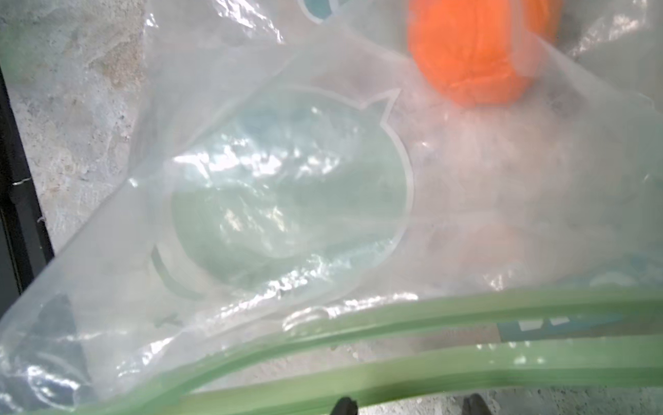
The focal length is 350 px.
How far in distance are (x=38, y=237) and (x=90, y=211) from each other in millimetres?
32

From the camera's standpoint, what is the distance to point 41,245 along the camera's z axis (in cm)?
22.5

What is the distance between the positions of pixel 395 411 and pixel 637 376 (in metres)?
0.095

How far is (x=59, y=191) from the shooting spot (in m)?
0.232

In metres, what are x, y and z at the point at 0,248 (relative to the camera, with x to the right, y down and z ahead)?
(-0.177, 0.022, 0.232)

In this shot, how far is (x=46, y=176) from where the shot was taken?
0.783 ft

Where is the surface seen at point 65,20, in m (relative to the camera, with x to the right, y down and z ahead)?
(-0.169, -0.113, 0.271)

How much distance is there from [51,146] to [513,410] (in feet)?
0.928

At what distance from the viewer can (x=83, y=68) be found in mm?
254

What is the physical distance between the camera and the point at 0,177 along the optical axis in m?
0.241

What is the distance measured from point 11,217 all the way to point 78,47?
0.345 ft

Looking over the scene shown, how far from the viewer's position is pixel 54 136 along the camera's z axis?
0.246 meters

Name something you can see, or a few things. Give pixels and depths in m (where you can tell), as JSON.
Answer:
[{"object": "zip-top bag", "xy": [288, 188]}, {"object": "orange", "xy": [484, 15], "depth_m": 0.122}]

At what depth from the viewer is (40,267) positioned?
222 mm

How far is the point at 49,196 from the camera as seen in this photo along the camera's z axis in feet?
0.767
